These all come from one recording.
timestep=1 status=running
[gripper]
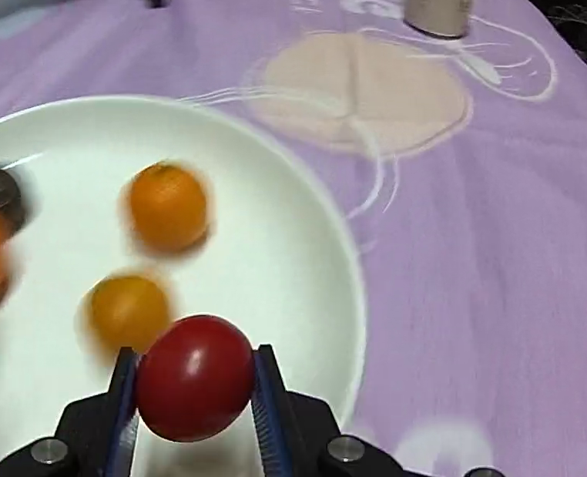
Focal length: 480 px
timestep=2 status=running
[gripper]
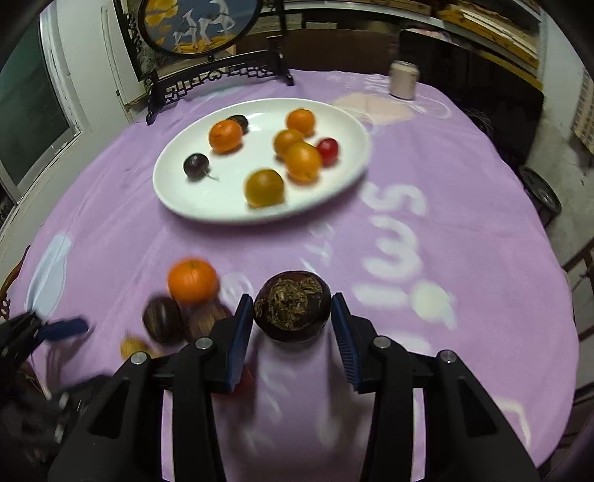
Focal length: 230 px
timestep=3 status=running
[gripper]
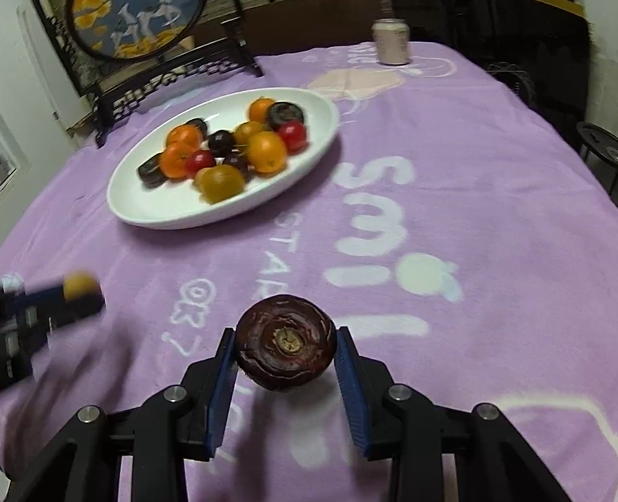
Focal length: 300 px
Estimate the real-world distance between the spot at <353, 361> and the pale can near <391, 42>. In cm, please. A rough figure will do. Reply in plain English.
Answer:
Measured in 3D, the distance from the spot at <353, 361> to the pale can near <391, 42> is 55 centimeters.
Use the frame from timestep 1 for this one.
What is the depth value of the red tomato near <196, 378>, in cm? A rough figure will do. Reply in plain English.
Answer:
The camera is separated from the red tomato near <196, 378> by 10 centimeters.
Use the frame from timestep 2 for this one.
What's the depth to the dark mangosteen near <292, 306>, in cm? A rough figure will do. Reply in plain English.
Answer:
The camera sees the dark mangosteen near <292, 306> at a depth of 11 centimeters.
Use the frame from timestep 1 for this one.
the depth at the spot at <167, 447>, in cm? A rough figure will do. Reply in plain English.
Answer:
The z-distance from the camera to the spot at <167, 447> is 16 centimeters.
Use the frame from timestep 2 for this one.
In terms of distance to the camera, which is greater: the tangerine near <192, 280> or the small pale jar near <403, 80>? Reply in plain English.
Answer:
Given the tangerine near <192, 280> and the small pale jar near <403, 80>, the farther one from the lens is the small pale jar.
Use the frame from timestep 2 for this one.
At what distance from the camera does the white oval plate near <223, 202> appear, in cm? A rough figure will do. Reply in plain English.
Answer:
In camera coordinates, the white oval plate near <223, 202> has a depth of 22 centimeters.
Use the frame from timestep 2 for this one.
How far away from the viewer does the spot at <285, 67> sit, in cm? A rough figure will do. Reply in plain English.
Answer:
The scene depth at the spot at <285, 67> is 45 centimeters.
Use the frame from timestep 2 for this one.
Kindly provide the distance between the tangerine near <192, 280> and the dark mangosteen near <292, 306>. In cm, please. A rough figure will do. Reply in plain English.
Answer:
The dark mangosteen near <292, 306> lies at a distance from the tangerine near <192, 280> of about 8 centimeters.
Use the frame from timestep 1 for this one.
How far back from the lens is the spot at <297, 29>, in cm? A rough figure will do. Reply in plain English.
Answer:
The spot at <297, 29> lies at roughly 38 centimeters from the camera.
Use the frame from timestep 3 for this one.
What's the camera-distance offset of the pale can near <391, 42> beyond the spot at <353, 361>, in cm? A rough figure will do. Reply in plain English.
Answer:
The pale can near <391, 42> is farther from the camera than the spot at <353, 361> by 34 centimeters.
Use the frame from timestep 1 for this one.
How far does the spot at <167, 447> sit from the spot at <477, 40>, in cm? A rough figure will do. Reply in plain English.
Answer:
Going straight from the spot at <477, 40> to the spot at <167, 447> covers 41 centimeters.
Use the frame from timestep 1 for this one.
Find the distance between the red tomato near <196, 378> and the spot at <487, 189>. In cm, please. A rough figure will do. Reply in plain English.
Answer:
The real-world distance between the red tomato near <196, 378> and the spot at <487, 189> is approximately 22 centimeters.
